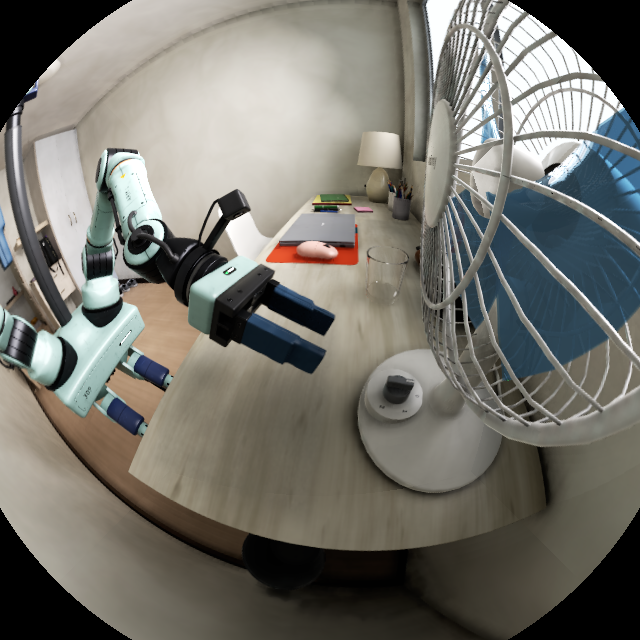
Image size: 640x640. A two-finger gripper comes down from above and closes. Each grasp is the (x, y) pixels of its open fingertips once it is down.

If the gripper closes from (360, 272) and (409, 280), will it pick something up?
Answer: Yes

